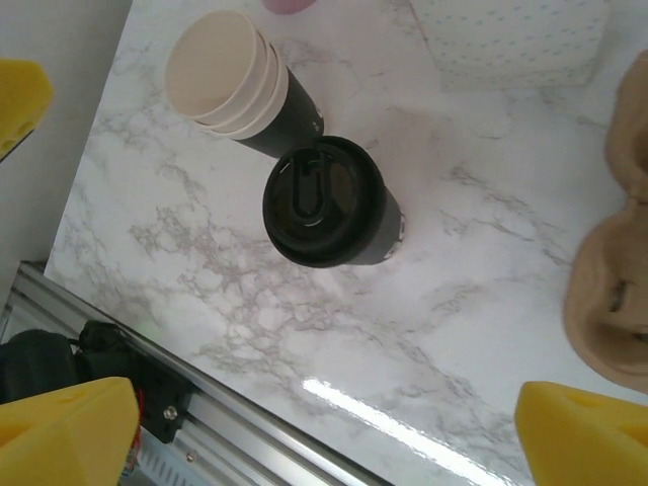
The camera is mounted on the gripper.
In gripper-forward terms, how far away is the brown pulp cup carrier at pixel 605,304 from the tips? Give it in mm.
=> About 142 mm
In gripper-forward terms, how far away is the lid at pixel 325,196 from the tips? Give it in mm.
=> About 169 mm
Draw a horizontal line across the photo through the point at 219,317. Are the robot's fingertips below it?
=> Yes
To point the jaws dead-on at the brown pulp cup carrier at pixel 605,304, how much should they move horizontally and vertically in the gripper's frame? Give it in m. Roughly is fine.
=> 0.17 m to the right / 0.06 m down
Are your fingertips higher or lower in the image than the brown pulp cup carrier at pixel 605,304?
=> Lower
